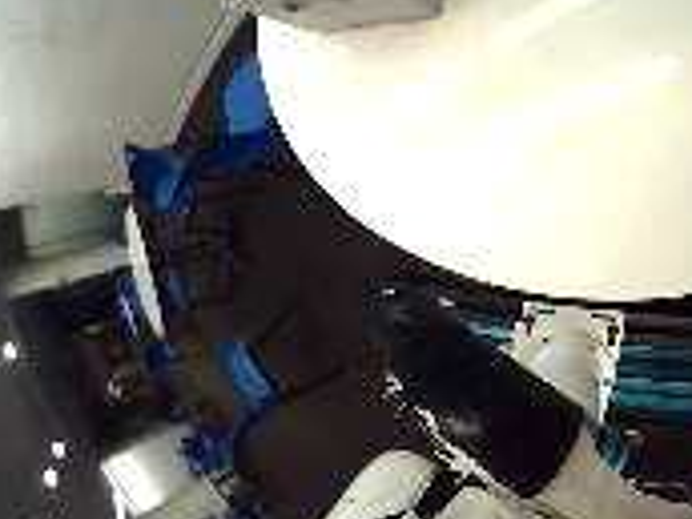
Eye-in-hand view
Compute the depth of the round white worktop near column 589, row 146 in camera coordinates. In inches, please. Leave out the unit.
8.0
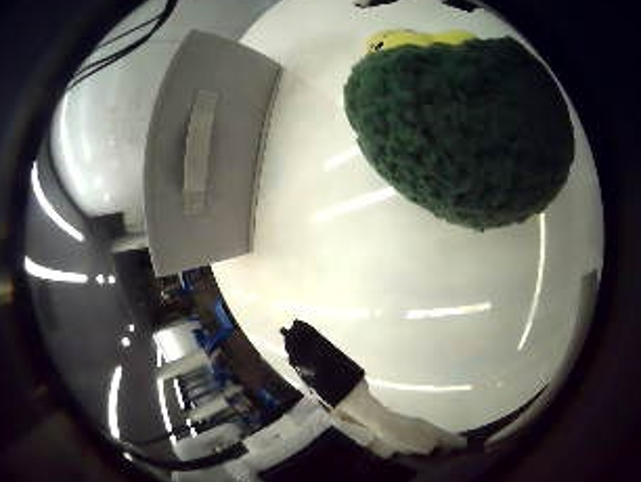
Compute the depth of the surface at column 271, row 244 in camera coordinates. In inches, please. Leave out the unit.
8.9
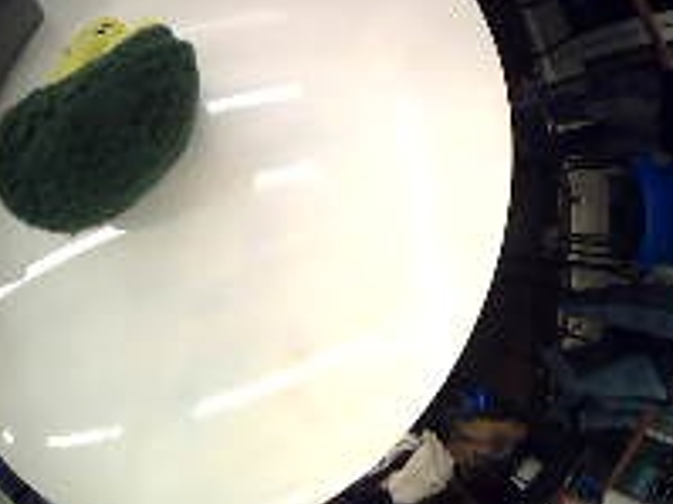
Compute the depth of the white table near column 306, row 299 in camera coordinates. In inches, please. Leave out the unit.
7.9
